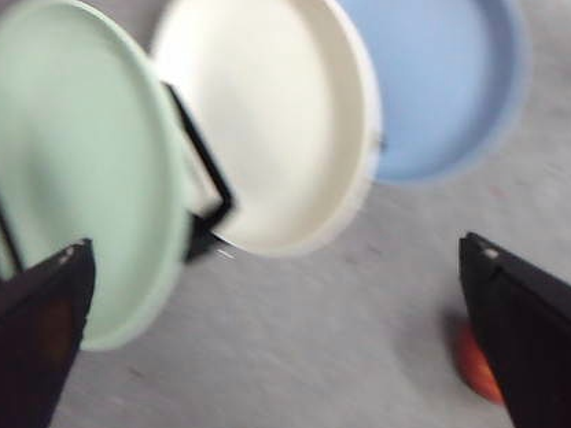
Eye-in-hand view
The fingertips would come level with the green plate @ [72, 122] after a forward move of 25.4 cm.
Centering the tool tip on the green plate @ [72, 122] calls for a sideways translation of 13.0 cm to the left.
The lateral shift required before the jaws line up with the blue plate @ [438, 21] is 13.0 cm to the right.
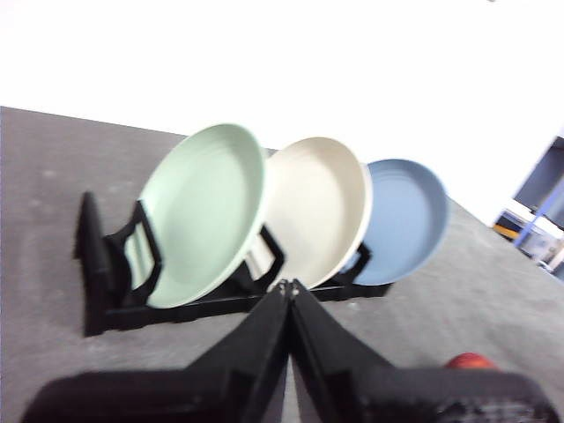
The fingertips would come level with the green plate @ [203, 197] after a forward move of 30.0 cm.
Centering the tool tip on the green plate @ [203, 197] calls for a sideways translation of 9.3 cm to the left.
